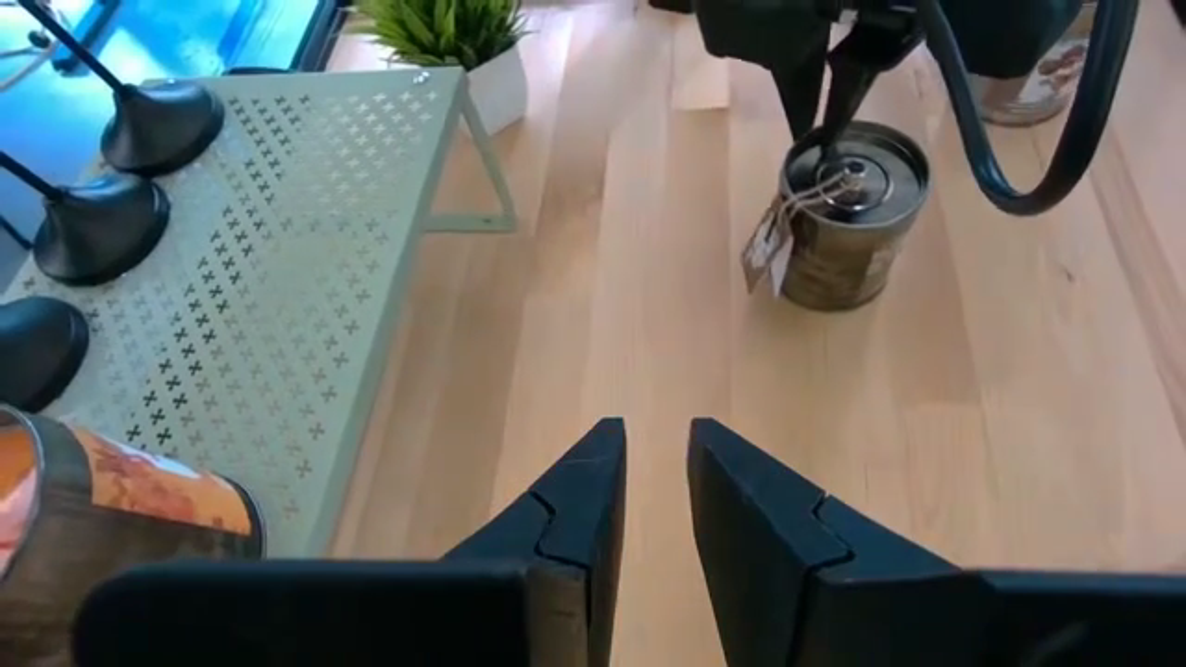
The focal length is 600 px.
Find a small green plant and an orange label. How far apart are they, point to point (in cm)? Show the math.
Small green plant: at (434, 30), depth ≈ 40.5 cm
Orange label: at (141, 484), depth ≈ 18.2 cm
Offset across the image ≈ 25.6 cm
Depth offset = 40.5 - 18.2 = 22.3 cm
Distance = sqrt(offset across the image^2 + depth offset^2) = sqrt(25.6^2 + 22.3^2) = 34.0 cm
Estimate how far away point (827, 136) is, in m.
0.322
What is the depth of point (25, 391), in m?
0.270
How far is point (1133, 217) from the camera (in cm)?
38.0
